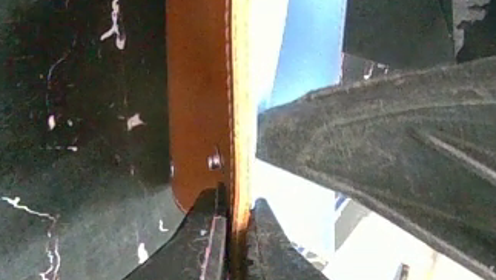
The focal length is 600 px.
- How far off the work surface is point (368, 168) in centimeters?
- 7.8 cm
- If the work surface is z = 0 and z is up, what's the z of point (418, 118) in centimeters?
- 8.6 cm
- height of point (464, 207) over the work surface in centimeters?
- 9.9 cm
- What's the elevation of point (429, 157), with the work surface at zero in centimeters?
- 9.0 cm
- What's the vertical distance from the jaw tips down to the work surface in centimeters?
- 5.1 cm
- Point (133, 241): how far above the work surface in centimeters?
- 0.0 cm
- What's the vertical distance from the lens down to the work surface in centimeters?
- 11.3 cm
